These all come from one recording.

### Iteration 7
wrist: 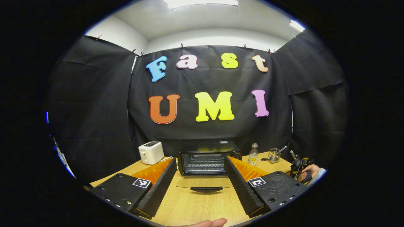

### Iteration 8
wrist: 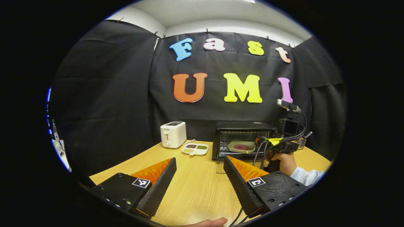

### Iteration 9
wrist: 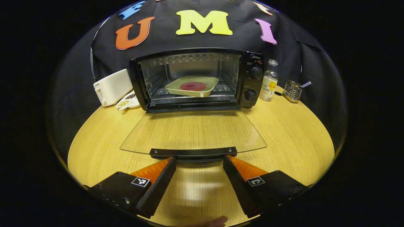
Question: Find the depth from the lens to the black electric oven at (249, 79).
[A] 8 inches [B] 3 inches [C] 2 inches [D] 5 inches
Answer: [A] 8 inches

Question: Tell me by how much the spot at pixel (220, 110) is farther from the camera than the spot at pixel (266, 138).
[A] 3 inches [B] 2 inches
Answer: [A] 3 inches

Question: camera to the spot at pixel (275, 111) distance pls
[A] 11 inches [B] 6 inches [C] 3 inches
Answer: [A] 11 inches

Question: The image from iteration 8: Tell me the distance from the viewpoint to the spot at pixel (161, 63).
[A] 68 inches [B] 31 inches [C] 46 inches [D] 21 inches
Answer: [B] 31 inches

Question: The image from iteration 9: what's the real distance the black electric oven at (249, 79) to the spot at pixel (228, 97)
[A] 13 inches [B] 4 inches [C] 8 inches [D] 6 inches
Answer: [B] 4 inches

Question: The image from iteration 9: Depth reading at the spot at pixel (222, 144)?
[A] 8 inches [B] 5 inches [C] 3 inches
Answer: [A] 8 inches

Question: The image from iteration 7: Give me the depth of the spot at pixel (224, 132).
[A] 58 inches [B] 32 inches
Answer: [B] 32 inches

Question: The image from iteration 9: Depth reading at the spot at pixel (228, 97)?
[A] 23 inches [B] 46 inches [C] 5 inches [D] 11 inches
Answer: [D] 11 inches

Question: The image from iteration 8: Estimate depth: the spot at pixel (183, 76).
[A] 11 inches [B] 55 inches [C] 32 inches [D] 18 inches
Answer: [C] 32 inches

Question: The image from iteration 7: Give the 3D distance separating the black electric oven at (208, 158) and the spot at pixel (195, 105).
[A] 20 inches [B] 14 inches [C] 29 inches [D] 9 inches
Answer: [A] 20 inches

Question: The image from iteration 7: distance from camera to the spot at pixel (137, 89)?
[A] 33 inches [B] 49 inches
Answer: [A] 33 inches

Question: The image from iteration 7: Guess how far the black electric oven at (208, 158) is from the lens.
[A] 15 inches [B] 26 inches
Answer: [B] 26 inches

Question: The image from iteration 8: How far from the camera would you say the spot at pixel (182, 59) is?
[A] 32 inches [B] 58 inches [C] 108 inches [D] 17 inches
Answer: [A] 32 inches

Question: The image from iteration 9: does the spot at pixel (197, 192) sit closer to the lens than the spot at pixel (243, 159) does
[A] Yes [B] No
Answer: [A] Yes

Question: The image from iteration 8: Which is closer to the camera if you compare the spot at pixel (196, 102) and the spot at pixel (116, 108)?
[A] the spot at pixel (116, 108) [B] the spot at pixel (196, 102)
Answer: [A] the spot at pixel (116, 108)

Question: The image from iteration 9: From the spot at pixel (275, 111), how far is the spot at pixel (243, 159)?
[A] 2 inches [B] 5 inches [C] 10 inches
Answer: [C] 10 inches

